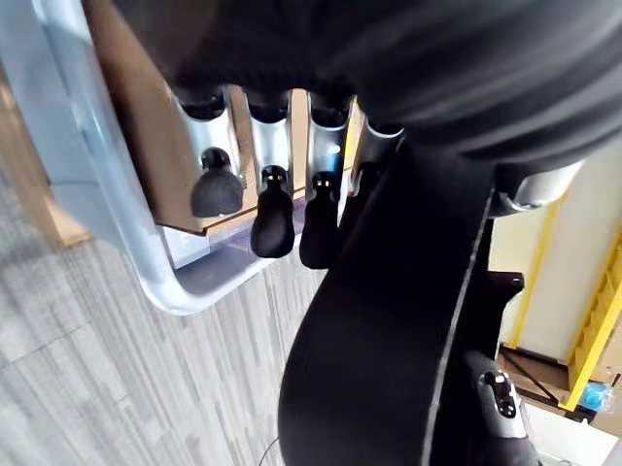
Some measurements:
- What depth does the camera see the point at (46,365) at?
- ~68.9 centimetres
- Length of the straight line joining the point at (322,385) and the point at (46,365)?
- ~89.1 centimetres
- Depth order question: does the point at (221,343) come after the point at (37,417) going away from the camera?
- Yep
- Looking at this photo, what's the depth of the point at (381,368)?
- ~8.1 centimetres
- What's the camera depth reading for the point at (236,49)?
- ~7.6 centimetres
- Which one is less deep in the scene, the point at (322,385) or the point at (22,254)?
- The point at (322,385)
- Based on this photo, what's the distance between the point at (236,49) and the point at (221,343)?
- ~113.5 centimetres
